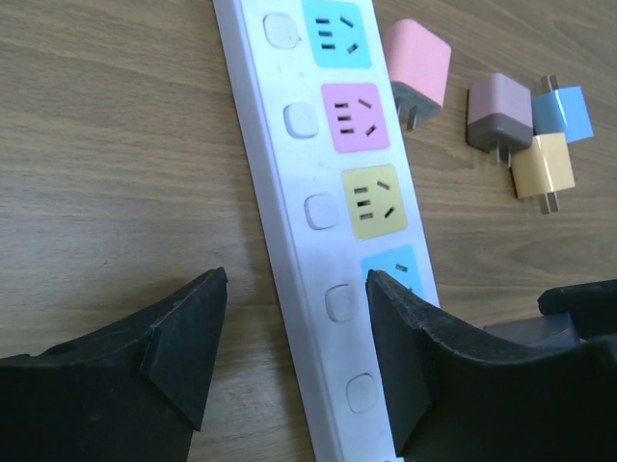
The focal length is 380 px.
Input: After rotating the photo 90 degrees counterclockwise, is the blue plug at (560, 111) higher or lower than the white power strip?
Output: Higher
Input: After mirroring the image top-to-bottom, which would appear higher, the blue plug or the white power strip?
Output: The white power strip
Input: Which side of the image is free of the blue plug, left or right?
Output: Left
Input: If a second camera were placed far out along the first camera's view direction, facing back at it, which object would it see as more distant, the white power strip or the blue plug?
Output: The white power strip
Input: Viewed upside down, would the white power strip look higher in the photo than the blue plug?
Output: Yes
